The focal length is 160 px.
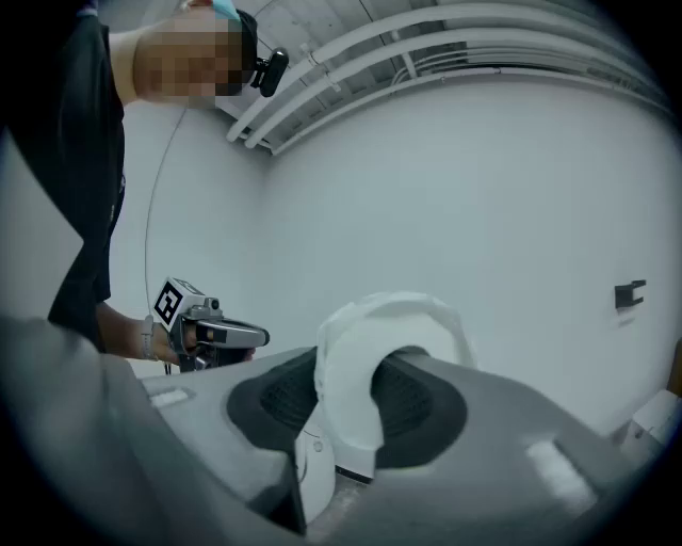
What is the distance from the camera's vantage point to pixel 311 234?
102.2cm

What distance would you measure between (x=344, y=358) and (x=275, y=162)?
6.672 feet

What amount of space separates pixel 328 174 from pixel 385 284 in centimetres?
87.2

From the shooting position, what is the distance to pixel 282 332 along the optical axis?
1008 mm

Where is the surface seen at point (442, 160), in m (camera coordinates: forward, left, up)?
(0.674, -0.524, 0.582)

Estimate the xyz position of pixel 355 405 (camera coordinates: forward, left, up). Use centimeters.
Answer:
(8.9, -0.8, -9.1)

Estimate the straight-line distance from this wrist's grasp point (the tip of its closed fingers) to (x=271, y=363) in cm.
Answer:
4.4

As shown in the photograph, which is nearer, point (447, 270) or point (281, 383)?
point (281, 383)

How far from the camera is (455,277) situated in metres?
0.593

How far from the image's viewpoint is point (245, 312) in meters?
1.108

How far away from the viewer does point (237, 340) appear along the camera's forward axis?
0.597 feet

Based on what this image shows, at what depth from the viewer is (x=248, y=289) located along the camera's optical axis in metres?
1.171

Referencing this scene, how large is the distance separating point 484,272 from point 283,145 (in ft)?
6.301

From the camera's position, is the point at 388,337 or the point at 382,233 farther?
the point at 382,233

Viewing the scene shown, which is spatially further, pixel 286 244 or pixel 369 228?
pixel 286 244

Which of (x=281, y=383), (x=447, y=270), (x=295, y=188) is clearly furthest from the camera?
(x=295, y=188)

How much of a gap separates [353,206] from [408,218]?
33.3 centimetres

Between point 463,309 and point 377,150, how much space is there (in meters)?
1.020

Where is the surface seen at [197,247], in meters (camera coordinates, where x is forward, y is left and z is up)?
(0.862, 0.984, 0.152)

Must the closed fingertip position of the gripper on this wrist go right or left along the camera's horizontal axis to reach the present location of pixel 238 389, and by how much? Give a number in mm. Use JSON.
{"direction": "left", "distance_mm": 37}

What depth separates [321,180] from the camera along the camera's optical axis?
1.078 metres

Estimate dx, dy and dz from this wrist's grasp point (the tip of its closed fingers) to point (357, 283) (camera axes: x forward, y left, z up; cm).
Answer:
(69.8, -7.7, -1.1)

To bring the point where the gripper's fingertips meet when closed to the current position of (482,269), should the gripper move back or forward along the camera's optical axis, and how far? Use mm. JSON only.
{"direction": "forward", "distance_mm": 437}

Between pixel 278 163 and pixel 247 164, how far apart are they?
0.322 m

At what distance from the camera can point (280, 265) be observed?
1122 millimetres

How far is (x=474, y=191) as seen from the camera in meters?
0.585

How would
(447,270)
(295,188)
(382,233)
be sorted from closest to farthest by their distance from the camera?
(447,270)
(382,233)
(295,188)
